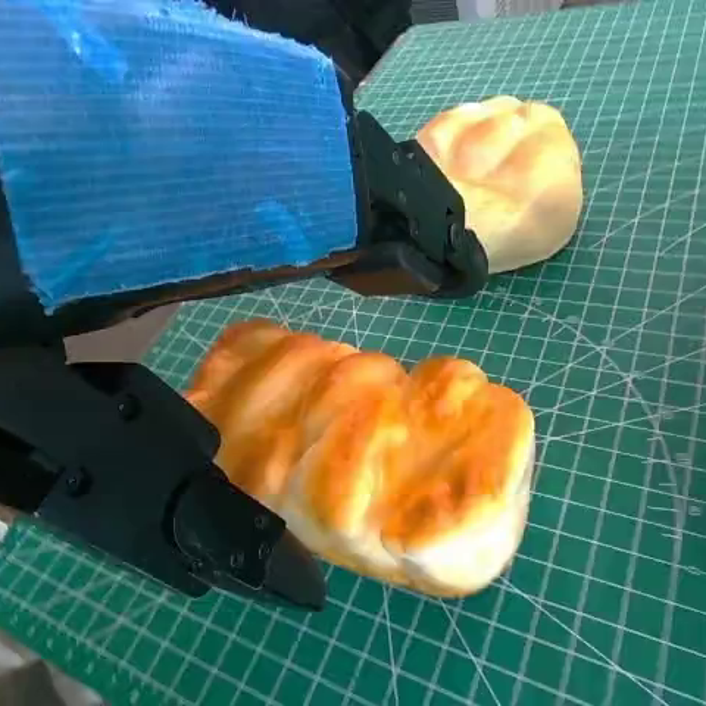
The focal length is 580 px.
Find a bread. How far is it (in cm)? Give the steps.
Pixel: (396, 471)
Endpoints: (334, 563), (376, 353)
Size in the image = √((376 − 334)² + (563 − 353)²) = 214 px
True size ≈ 5.5 cm
Depth = focal length × true size / size in the image = 580 × 5.5 / 214 = 14.9 cm
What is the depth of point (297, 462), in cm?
14.4
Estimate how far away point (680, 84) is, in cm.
27.9
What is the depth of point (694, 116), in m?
0.259
